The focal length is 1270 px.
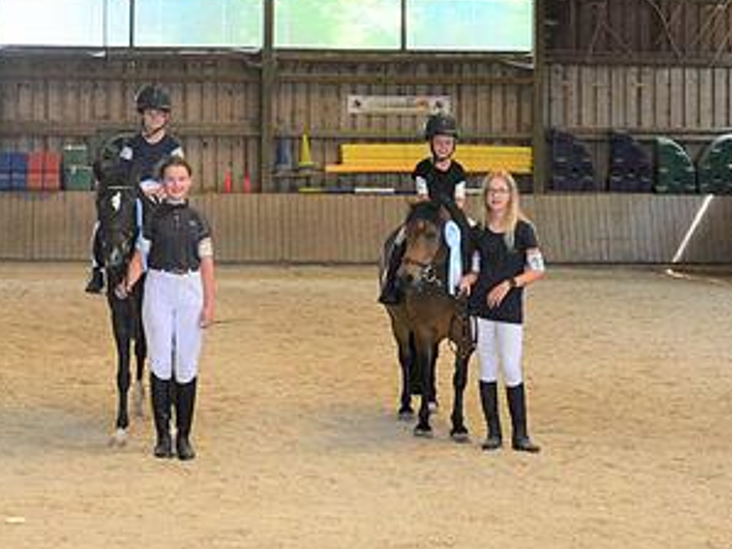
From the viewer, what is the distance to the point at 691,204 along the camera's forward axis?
2429 centimetres

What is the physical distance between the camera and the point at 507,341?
7333mm

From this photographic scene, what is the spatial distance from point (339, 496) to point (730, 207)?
19609 millimetres

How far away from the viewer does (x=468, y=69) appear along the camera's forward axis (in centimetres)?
2388

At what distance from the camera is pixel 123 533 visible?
5.41 metres

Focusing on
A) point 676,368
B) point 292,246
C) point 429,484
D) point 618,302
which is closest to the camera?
point 429,484

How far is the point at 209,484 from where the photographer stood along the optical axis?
6.40m

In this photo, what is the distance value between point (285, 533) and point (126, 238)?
2280 mm

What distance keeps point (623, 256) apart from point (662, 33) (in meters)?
4.41

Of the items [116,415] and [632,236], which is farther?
[632,236]

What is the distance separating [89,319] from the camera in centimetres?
1358

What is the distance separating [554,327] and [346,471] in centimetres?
750

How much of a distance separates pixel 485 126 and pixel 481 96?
56 cm

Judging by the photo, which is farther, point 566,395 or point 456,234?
point 566,395

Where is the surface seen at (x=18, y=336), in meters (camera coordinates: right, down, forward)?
(-3.34, 0.61, 12.01)

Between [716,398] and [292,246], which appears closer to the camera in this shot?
[716,398]

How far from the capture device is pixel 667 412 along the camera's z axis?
8.83 metres

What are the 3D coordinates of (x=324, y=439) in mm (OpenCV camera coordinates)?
(-255, 971, 7620)

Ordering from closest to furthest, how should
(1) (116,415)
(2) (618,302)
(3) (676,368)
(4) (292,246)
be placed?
(1) (116,415) → (3) (676,368) → (2) (618,302) → (4) (292,246)

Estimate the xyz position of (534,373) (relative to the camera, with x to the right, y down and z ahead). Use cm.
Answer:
(133, 78, 1051)

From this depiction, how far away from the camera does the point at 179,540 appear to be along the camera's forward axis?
534 cm

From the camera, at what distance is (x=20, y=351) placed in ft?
36.2

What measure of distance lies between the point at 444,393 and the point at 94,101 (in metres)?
15.0
